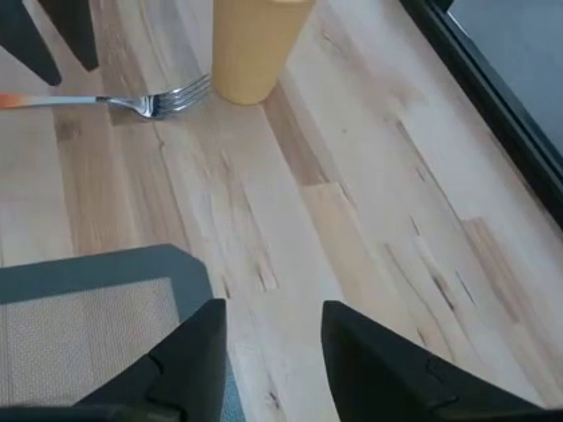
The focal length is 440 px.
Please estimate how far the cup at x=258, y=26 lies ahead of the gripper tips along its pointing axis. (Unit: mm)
Approx. 247 mm
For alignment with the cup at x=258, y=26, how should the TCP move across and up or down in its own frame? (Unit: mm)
6 mm right, 92 mm up
